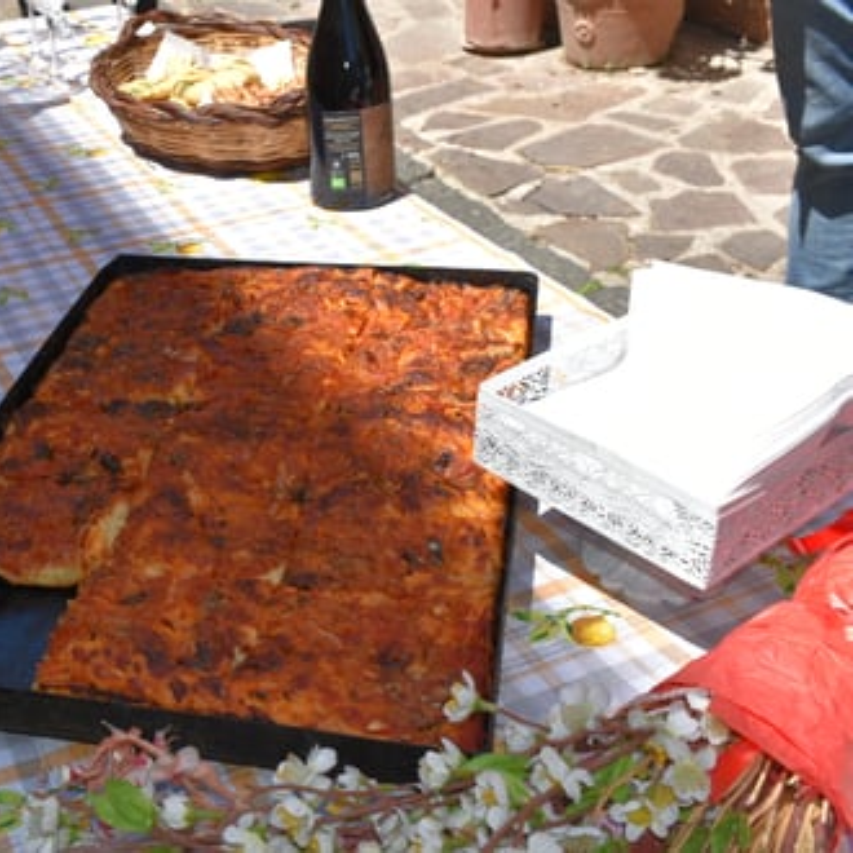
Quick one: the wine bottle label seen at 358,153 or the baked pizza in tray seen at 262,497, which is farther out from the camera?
The wine bottle label.
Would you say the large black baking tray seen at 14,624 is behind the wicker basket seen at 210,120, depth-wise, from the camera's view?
no
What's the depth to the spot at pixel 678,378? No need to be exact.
It's about 151 cm away.
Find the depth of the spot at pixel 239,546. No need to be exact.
Its depth is about 150 cm.
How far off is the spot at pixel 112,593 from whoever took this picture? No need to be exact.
148 cm.
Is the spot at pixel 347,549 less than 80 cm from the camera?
no
